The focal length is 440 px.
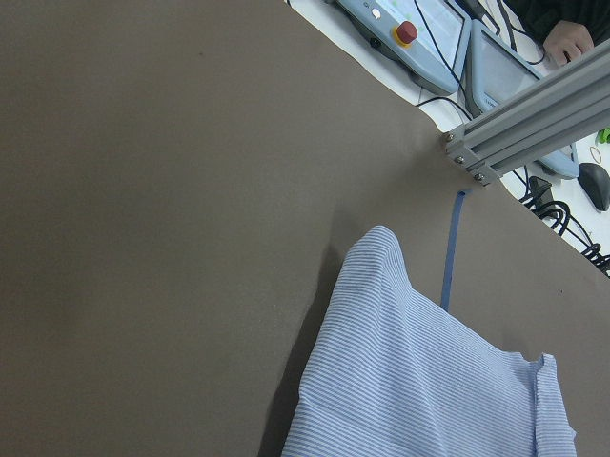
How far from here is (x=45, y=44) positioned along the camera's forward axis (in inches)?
10.40

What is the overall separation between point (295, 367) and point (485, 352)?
0.195m

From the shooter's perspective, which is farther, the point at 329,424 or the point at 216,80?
the point at 216,80

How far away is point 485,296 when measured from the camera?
16.84 inches

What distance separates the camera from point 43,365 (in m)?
0.212

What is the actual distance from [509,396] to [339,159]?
251 millimetres

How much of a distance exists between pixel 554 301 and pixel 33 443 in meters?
0.500

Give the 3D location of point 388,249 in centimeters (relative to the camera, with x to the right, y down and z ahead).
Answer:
(6.0, 1.4, 32.3)

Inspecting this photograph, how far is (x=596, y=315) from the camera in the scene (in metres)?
0.542

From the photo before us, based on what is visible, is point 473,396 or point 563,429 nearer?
point 473,396

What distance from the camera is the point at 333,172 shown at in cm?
36.6

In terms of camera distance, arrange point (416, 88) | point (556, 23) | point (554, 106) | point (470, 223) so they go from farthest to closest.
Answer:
point (556, 23)
point (416, 88)
point (470, 223)
point (554, 106)

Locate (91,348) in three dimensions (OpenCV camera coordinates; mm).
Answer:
(-109, 60, 226)

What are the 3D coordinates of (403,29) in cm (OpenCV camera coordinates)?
(13.7, -28.2, 61.7)

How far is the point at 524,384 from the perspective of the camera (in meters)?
0.404

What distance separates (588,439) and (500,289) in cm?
17.8

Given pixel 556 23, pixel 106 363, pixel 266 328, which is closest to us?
pixel 106 363

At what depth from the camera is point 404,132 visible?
43.9 centimetres

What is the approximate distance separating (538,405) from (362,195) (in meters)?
0.248

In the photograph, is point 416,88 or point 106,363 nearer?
point 106,363

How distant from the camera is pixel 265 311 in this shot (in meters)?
0.289

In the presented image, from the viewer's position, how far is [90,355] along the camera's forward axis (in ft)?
0.736

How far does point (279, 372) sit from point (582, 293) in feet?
1.448
